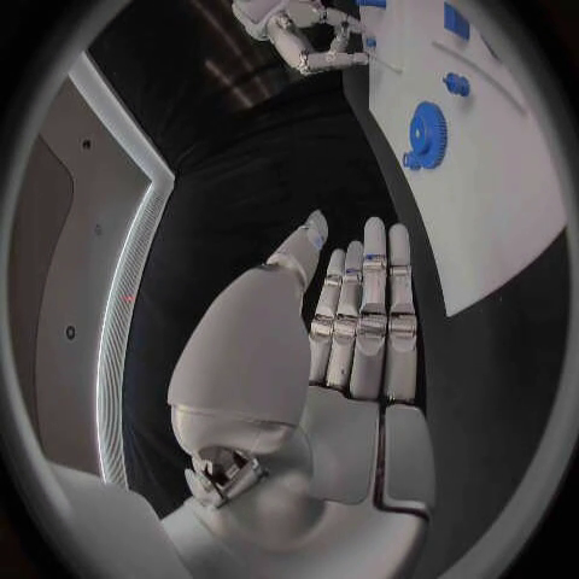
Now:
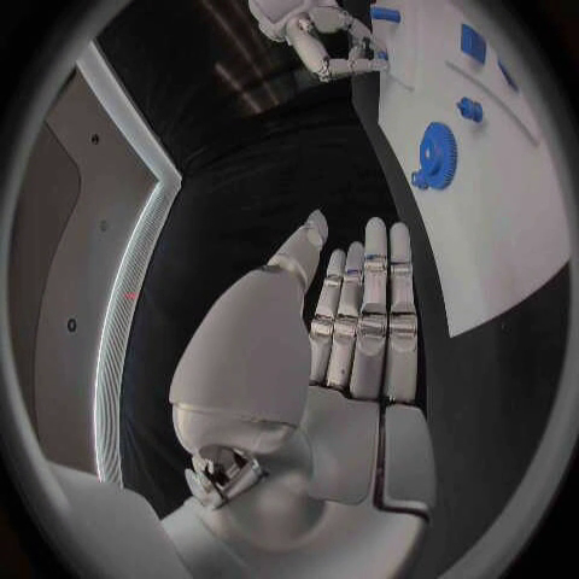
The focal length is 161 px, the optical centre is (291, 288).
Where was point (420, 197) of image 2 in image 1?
[412, 178]
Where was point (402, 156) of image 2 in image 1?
[393, 139]
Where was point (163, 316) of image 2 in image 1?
[161, 317]
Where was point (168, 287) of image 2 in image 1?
[165, 287]
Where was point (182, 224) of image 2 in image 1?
[177, 224]
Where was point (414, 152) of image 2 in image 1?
[404, 134]
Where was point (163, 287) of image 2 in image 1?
[160, 288]
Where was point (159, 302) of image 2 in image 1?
[157, 303]
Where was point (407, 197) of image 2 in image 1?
[400, 181]
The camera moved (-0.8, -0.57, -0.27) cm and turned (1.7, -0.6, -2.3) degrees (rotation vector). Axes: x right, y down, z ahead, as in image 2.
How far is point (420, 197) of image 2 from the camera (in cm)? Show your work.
Match in image 1: (412, 178)
Lens distortion: too large to triangulate
Depth ≈ 17.4 cm
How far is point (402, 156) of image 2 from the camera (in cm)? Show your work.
Match in image 1: (393, 139)
Lens distortion: too large to triangulate
Depth ≈ 21.1 cm
